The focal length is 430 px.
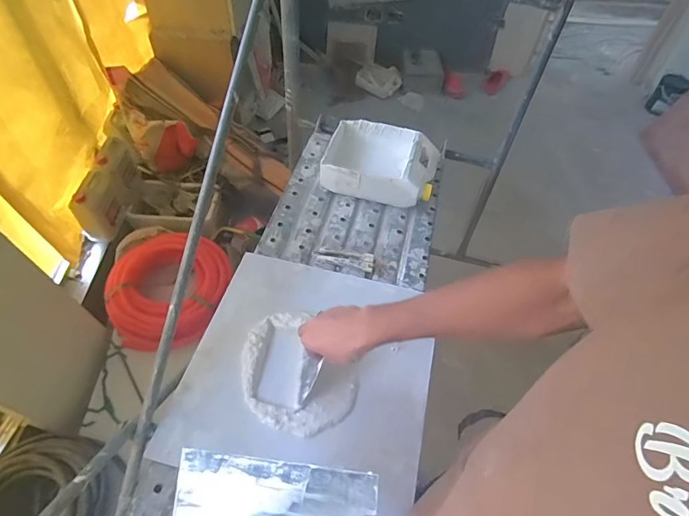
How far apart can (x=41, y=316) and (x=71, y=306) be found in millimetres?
83

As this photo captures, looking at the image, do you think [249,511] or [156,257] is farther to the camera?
[156,257]

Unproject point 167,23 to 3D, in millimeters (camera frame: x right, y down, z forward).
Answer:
(-737, -975, 1776)

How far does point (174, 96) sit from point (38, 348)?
1.054m

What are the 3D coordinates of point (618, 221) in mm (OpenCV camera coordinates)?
(264, -35, 410)

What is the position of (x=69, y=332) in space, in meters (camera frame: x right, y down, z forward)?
(-0.871, 0.237, 1.352)

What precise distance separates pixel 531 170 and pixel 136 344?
168.8 centimetres

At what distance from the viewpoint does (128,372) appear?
4.673 ft

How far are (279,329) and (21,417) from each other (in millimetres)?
928

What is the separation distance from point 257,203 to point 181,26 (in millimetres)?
784

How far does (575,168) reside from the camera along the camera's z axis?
188.8cm

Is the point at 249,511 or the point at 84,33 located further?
the point at 84,33

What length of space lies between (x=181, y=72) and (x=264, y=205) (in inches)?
26.60

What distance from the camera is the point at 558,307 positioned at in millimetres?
485

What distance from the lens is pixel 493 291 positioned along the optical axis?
50.9 cm

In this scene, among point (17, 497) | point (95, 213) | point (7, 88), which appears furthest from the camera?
point (95, 213)

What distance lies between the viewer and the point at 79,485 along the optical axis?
1.876ft

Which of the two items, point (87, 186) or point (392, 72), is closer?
point (87, 186)

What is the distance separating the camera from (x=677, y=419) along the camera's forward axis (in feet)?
0.777

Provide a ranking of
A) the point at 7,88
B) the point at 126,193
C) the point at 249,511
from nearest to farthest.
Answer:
the point at 249,511, the point at 7,88, the point at 126,193

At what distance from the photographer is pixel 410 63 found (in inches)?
99.06

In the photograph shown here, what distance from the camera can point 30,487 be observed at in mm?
1096

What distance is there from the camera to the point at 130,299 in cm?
143.0
